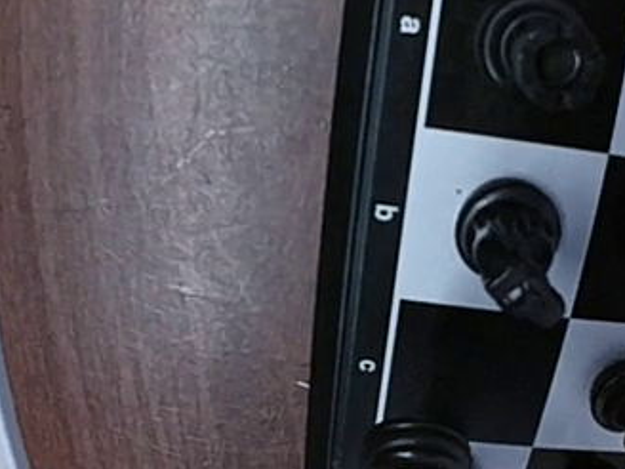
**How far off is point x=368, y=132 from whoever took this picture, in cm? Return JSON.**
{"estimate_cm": 10.4}

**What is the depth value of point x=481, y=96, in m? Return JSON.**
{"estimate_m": 0.099}

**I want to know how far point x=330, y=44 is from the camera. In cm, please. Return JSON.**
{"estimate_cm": 11.6}

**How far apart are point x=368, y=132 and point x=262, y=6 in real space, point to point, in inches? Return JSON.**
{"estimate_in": 1.3}

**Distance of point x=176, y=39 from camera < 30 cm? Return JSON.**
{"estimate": true}

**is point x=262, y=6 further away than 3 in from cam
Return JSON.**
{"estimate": true}

